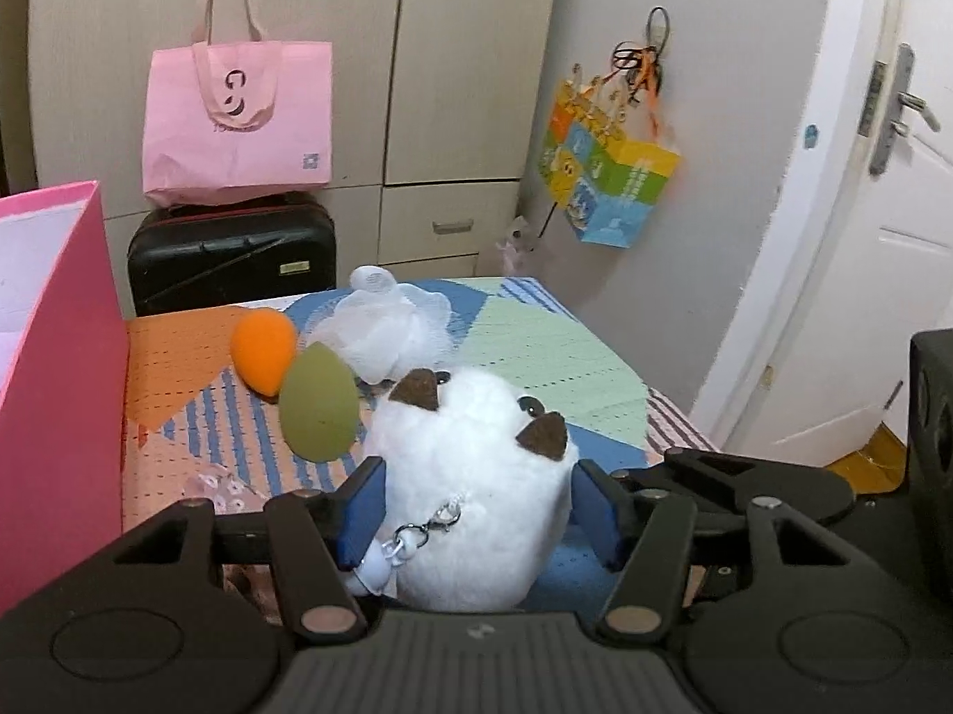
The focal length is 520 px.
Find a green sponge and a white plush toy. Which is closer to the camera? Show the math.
Green sponge: at (319, 409), depth ≈ 23.1 cm
White plush toy: at (472, 476), depth ≈ 14.2 cm
Compare the depths: 14.2 < 23.1
Answer: white plush toy
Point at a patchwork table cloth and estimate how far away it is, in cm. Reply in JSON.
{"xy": [541, 350], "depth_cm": 34.6}
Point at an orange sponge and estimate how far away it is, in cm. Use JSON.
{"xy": [263, 350], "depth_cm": 25.8}
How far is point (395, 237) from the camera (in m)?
1.115
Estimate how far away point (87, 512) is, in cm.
13.8
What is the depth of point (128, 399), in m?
0.245
